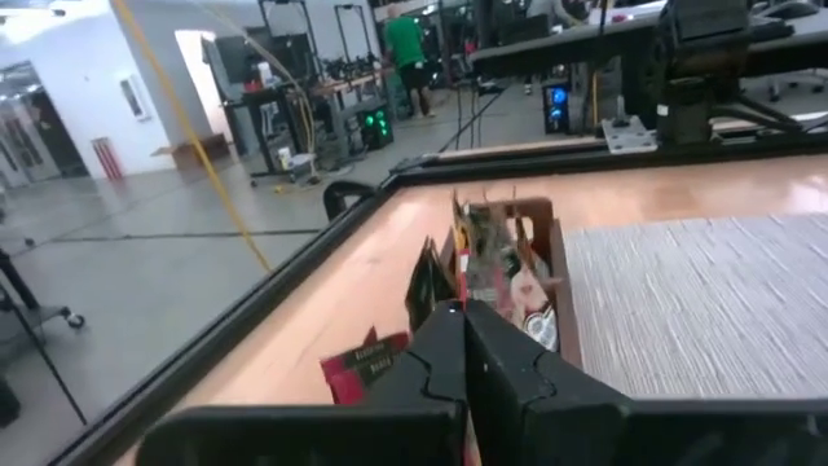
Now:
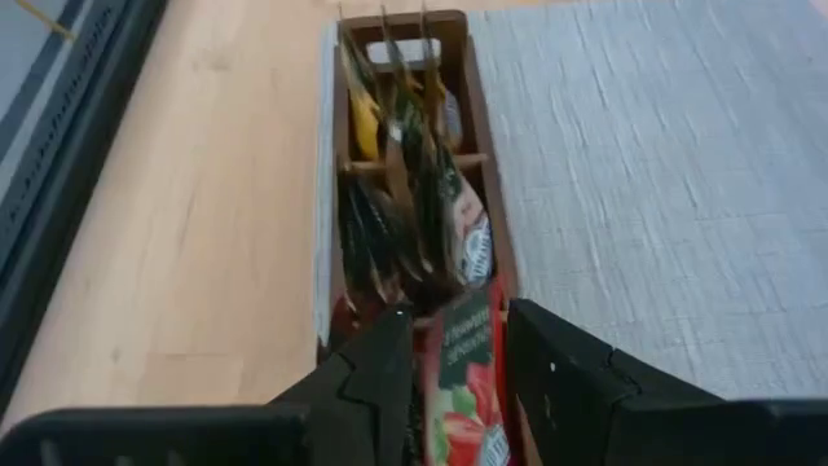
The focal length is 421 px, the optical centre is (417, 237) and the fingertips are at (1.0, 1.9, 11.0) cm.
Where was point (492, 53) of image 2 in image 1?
[589, 252]
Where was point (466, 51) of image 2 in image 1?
[552, 228]
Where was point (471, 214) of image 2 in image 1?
[534, 298]
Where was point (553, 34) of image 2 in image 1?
[648, 240]
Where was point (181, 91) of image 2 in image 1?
[341, 273]
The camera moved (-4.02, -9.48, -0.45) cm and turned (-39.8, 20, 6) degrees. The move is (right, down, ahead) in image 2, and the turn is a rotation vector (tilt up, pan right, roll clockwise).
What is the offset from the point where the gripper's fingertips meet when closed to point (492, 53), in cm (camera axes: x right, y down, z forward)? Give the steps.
Same point in image 1: (589, 252)
Lens distortion: small
Without the rotation = (589, 252) rotated by (39.8, -20, -6) degrees = (433, -93)
Parallax in y = -93 - 53 = -146 px
Pixels from centre = -93 - 237 = -330 px
Depth = (focal length * move down - pixels from centre * move ahead) / parallax = (421 * (-9.48) - (-330) * (-0.45)) / (-146) = (-3991.08 - 148.5) / (-146) = -4139.58 / (-146) = 28.4 cm
Right of the camera = (x - centre x) * depth / focal length = (492 - 417) * 28.4 / 421 = 5.1 cm
Down from the camera = (y - centre y) * depth / focal length = (53 - 237) * 28.4 / 421 = -12.4 cm
Offset = (right, down, depth) - fingertips = (5.1, -12.4, 28.4) - (1.0, 1.9, 11.0) = (4.1, -14.3, 17.4) cm
Is that point where the fingertips would close? no
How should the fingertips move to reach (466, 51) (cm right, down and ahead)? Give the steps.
Same point in image 1: (552, 228)
Lens distortion: small
Without the rotation = (552, 228) rotated by (39.8, -20, -6) degrees = (391, -132)
Parallax in y = -132 - 51 = -183 px
Pixels from centre = -132 - 237 = -369 px
Depth = (focal length * move down - pixels from centre * move ahead) / parallax = (421 * (-9.48) - (-369) * (-0.45)) / (-183) = (-3991.08 - 166.05) / (-183) = -4157.13 / (-183) = 22.7 cm
Right of the camera = (x - centre x) * depth / focal length = (466 - 417) * 22.7 / 421 = 2.6 cm
Down from the camera = (y - centre y) * depth / focal length = (51 - 237) * 22.7 / 421 = -10.0 cm
Offset = (right, down, depth) - fingertips = (2.6, -10.0, 22.7) - (1.0, 1.9, 11.0) = (1.6, -11.9, 11.7) cm
Is that point where the fingertips would close? no
